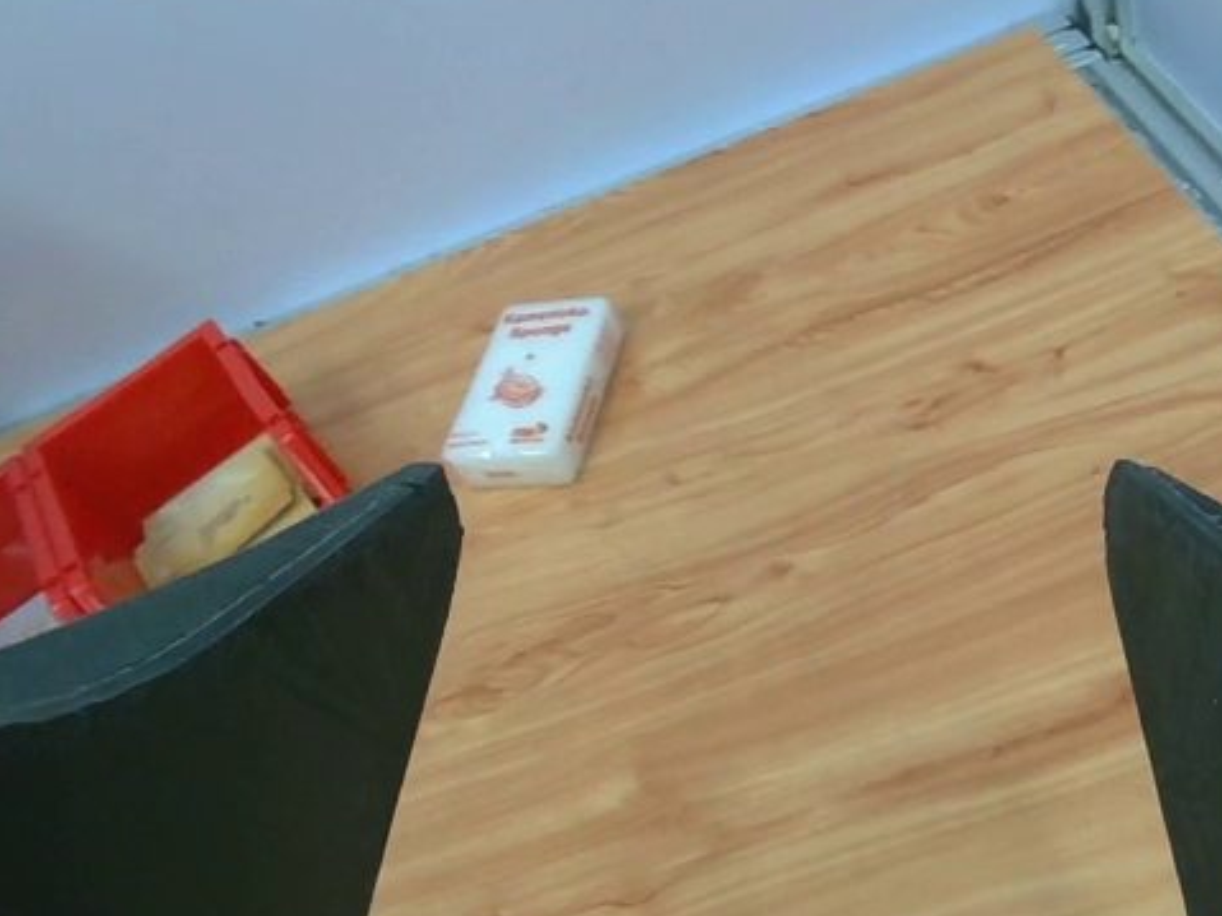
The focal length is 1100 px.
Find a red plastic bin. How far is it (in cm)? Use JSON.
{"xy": [139, 442], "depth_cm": 61.5}
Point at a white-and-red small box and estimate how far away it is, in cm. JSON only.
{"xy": [521, 435], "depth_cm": 55.7}
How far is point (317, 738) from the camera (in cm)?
10.7
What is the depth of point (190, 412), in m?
0.621
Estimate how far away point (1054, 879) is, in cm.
37.6
